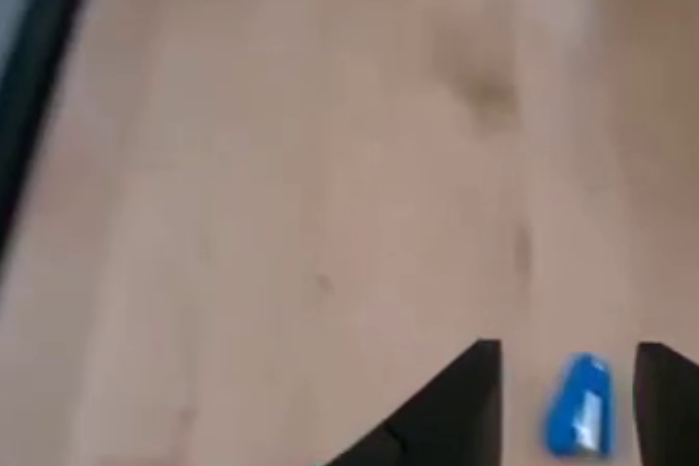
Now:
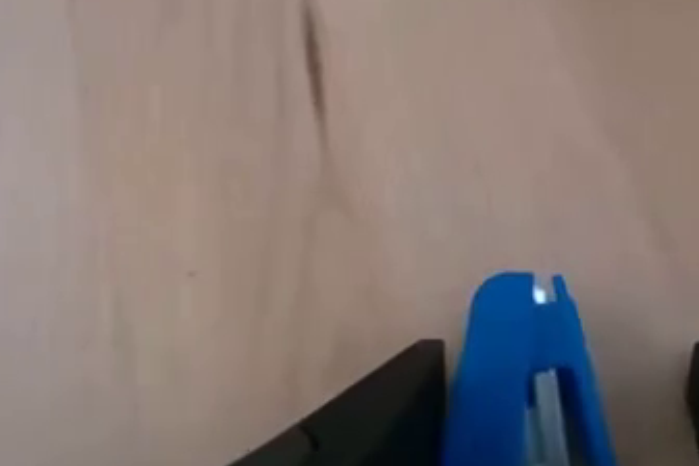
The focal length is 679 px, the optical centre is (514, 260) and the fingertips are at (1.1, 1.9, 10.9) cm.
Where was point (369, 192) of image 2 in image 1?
[540, 309]
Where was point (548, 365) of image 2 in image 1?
[593, 390]
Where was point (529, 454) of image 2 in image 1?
[576, 416]
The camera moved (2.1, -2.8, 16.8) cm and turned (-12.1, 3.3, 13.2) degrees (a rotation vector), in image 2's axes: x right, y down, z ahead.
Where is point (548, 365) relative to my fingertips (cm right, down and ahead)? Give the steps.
In image 1: (593, 390)
Lens distortion: small
Corrected for the turn = (593, 390) rotated by (12.1, -3.3, -13.2) degrees = (564, 229)
Parallax in y = 229 - 365 = -136 px
Pixels from centre = 229 - 260 = -31 px
Depth = (focal length × move down - pixels from centre × move ahead) / parallax = (679 × (-2.8) - (-31) × 16.8) / (-136) = (-1901.2 - (-520.8)) / (-136) = -1380.4 / (-136) = 10.2 cm
Right of the camera = (x - centre x) × depth / focal length = (548 - 514) × 10.2 / 679 = 0.5 cm
Down from the camera = (y - centre y) × depth / focal length = (365 - 260) × 10.2 / 679 = 1.6 cm
Offset = (right, down, depth) - fingertips = (0.5, 1.6, 10.2) - (1.1, 1.9, 10.9) = (-0.6, -0.3, -0.7) cm
Is that point where the fingertips would close? yes
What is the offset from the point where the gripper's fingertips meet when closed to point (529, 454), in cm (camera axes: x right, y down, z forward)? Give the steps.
In image 1: (576, 416)
Lens distortion: small
Corrected for the turn = (576, 416) rotated by (12.1, -3.3, -13.2) degrees = (553, 258)
Parallax in y = 258 - 454 = -196 px
Pixels from centre = 258 - 260 = -2 px
Depth = (focal length × move down - pixels from centre × move ahead) / parallax = (679 × (-2.8) - (-2) × 16.8) / (-196) = (-1901.2 - (-33.6)) / (-196) = -1867.6 / (-196) = 9.5 cm
Right of the camera = (x - centre x) × depth / focal length = (529 - 514) × 9.5 / 679 = 0.2 cm
Down from the camera = (y - centre y) × depth / focal length = (454 - 260) × 9.5 / 679 = 2.7 cm
Offset = (right, down, depth) - fingertips = (0.2, 2.7, 9.5) - (1.1, 1.9, 10.9) = (-0.9, 0.8, -1.4) cm
Is that point where the fingertips would close? yes
